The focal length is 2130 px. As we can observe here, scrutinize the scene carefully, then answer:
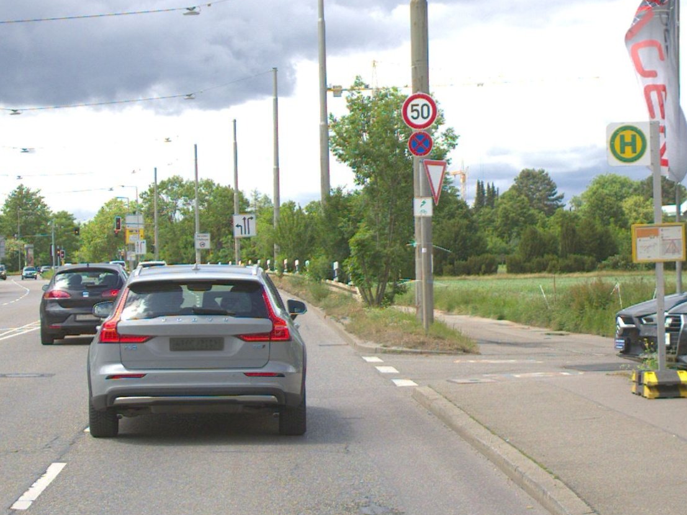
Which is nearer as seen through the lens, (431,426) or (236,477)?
(236,477)

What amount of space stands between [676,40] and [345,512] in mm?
12525

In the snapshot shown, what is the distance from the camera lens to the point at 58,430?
19.5 m

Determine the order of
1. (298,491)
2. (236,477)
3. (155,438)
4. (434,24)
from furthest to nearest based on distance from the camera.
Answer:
(434,24) → (155,438) → (236,477) → (298,491)

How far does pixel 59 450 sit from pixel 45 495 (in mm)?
3329

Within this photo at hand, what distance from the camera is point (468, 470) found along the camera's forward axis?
15.7 metres

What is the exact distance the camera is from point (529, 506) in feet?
43.8

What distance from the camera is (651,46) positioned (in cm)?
2429

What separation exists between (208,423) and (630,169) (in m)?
4.82

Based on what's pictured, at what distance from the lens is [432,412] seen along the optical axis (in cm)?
2166

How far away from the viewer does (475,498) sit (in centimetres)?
1395

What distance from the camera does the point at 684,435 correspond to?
16.2 metres

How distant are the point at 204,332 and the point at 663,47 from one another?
941 centimetres

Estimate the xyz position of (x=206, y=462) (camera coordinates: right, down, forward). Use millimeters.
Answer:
(-1055, 1580, 16414)

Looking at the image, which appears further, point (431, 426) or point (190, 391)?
point (431, 426)

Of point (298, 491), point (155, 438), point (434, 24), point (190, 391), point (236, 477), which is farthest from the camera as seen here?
point (434, 24)

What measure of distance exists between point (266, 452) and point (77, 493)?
3.40 m

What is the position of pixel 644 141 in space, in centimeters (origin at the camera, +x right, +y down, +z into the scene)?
(273, -105, 1949)

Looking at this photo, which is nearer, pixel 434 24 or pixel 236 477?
pixel 236 477

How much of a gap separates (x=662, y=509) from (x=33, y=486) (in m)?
4.63

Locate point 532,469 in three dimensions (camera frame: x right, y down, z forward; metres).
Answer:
(1.31, 1.45, 14.73)

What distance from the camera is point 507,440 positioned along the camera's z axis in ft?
55.6

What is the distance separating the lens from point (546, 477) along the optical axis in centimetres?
1426
